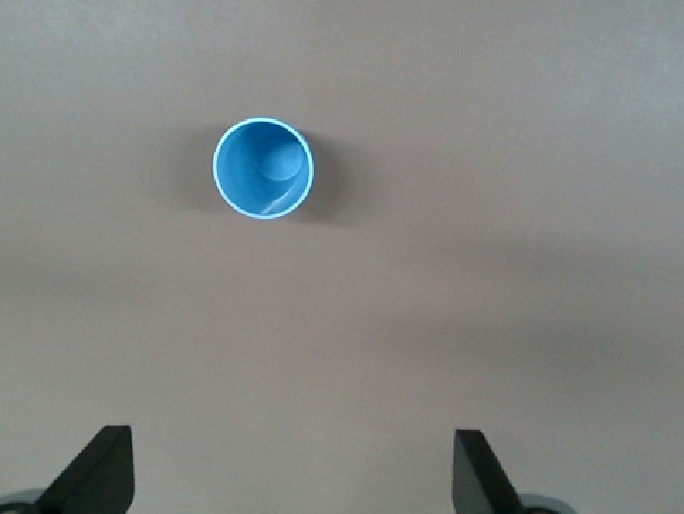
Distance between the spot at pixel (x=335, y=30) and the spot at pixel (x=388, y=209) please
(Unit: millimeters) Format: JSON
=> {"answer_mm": 174}
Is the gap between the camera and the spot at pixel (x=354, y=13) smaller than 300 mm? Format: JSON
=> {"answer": false}
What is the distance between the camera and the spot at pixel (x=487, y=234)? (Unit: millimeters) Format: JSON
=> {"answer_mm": 547}
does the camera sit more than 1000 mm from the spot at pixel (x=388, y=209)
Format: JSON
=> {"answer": false}
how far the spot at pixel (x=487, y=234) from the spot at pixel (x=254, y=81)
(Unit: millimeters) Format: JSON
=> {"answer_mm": 270}
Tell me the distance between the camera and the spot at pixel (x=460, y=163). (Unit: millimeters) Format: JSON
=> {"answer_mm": 528}
